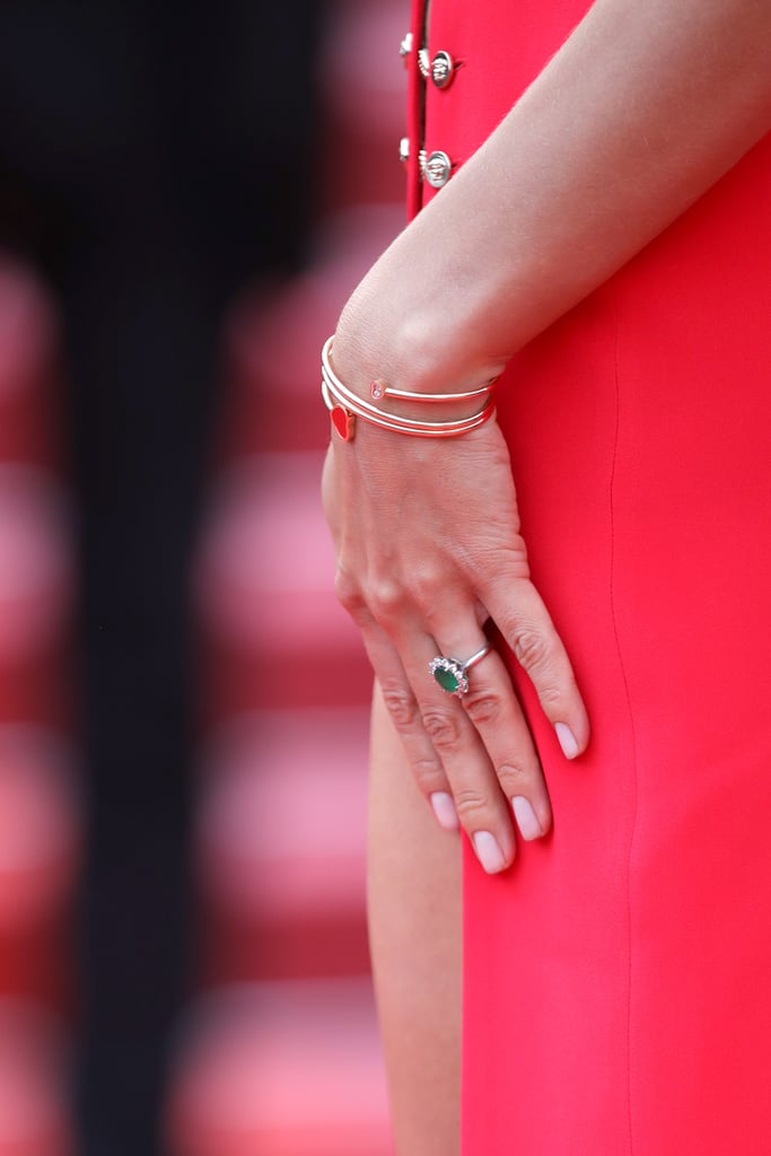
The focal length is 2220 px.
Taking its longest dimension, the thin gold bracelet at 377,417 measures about 0.06 m.
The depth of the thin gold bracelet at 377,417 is 0.80 m.
